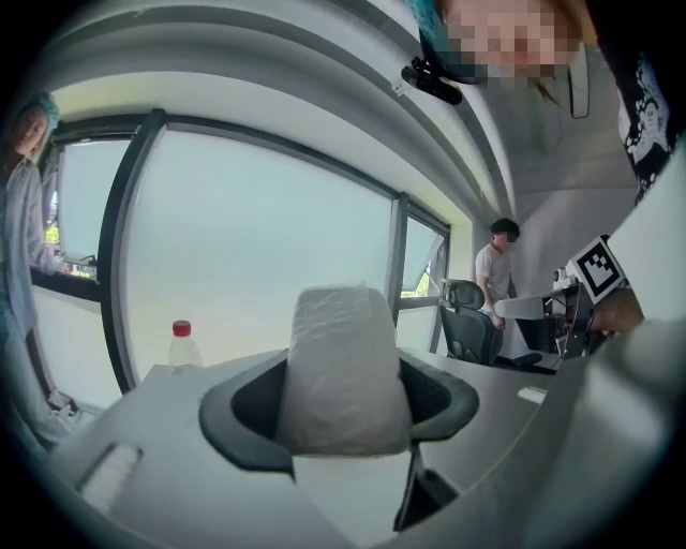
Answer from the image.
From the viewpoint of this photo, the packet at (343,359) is 8.3 centimetres away.
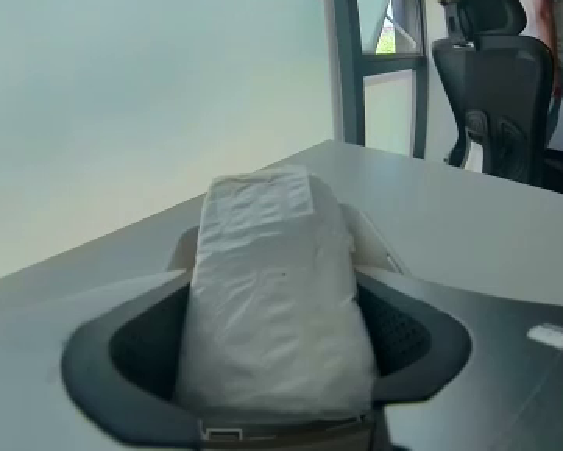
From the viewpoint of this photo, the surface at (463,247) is 18.2 centimetres away.
